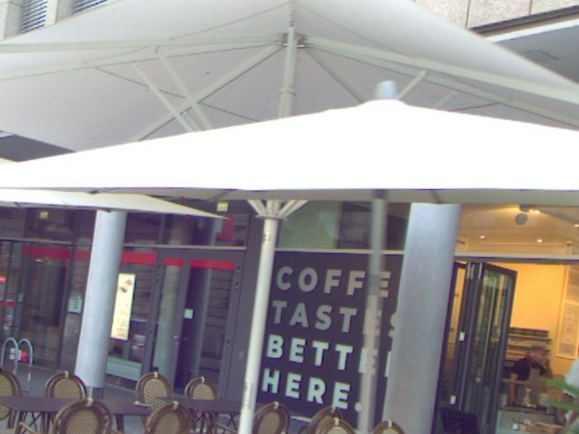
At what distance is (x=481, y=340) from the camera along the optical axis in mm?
11165

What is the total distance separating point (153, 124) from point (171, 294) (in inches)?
480

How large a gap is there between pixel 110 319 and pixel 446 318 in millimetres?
5099

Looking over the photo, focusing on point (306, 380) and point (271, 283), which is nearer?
point (271, 283)

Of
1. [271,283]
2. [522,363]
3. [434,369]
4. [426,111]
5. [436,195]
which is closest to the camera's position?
[436,195]

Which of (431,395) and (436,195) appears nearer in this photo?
(436,195)

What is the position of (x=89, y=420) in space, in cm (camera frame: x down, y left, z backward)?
(124, 126, -528)

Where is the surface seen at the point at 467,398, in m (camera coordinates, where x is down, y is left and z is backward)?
(2.10, -2.06, -10.68)

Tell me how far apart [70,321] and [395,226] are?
51.6 feet

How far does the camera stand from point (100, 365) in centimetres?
1102

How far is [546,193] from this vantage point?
1885 mm

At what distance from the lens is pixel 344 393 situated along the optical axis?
11852 mm

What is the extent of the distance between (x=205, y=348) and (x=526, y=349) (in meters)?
10.2

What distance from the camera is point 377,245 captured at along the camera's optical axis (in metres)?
3.05

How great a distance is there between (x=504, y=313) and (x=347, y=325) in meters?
2.01

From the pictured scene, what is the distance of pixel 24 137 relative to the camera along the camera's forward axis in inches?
247

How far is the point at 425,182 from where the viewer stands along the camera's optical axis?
6.79ft

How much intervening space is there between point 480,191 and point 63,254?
1663cm

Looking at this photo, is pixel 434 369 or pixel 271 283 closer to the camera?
pixel 271 283

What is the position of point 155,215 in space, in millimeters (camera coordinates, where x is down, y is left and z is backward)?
(-48, 3054, -19401)

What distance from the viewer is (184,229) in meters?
18.5

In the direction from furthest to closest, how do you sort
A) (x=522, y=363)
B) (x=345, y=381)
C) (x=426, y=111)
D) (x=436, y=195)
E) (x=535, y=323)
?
(x=535, y=323)
(x=522, y=363)
(x=345, y=381)
(x=426, y=111)
(x=436, y=195)

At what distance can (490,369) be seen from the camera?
37.0ft
